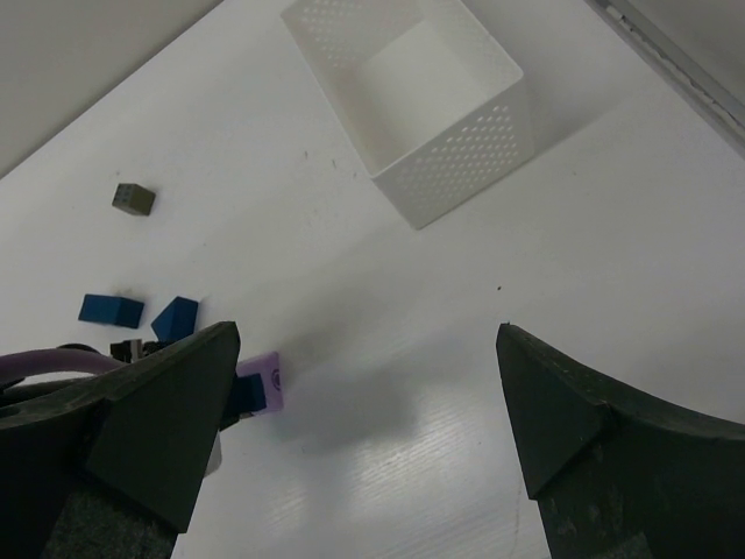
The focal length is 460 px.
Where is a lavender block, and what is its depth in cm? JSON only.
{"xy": [264, 366], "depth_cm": 39.8}
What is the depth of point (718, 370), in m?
0.291
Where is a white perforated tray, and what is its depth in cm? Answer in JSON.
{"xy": [427, 98], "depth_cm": 42.6}
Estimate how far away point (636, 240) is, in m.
0.329
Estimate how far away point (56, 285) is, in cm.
55.6
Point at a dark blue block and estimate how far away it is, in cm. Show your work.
Location: (101, 309)
Opposite edges: (82, 306), (141, 314)
Size in pixels = sqrt((141 - 82)^2 + (314 - 306)^2) = 60 px
Physical size ≈ 6.2 cm
Distance from the camera = focal length * physical size / size in pixels = 460 * 6.2 / 60 = 47.5 cm
